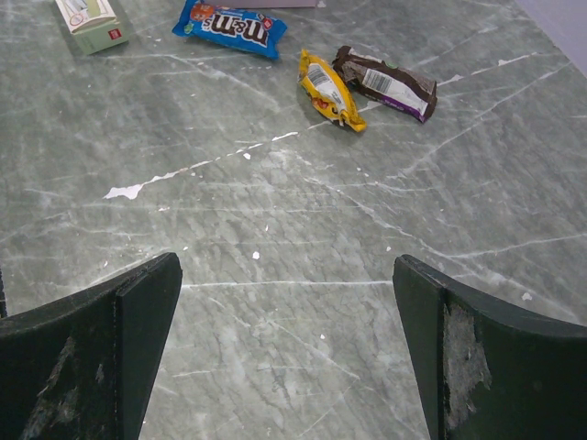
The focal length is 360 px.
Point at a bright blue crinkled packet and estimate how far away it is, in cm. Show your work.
Pixel: (241, 29)
Opposite edges: (181, 15), (279, 39)
Span in pixels = √((279 - 181)² + (39 - 15)²) = 101 px
True span ≈ 12.3 cm
Depth = focal length × true span / span in pixels = 360 × 12.3 / 101 = 43.8 cm
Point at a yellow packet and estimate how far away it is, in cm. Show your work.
Pixel: (331, 96)
Opposite edges: (312, 103), (343, 83)
Span in pixels = √((343 - 312)² + (103 - 83)²) = 37 px
True span ≈ 3.9 cm
Depth = focal length × true span / span in pixels = 360 × 3.9 / 37 = 37.9 cm
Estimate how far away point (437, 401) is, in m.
0.105
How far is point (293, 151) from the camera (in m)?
0.397
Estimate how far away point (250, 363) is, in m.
0.312
